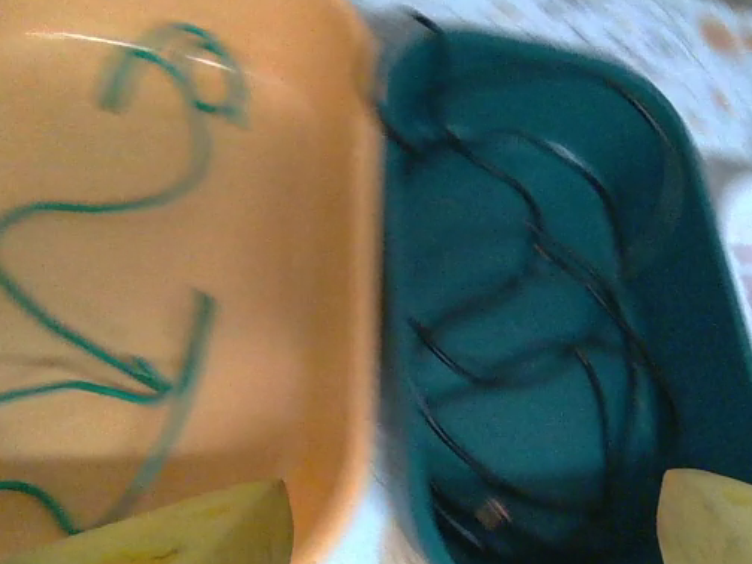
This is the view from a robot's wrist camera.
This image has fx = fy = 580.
Does forward motion of 7.3 cm put the gripper's fingertips on the near side of the point level with the orange tray at column 275, row 235? Return JSON.
Answer: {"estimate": true}
Imagine someone sliding the orange tray at column 275, row 235 over to the teal tray at column 451, row 242. Right or left, in the image? Return JSON.
Answer: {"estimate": "right"}
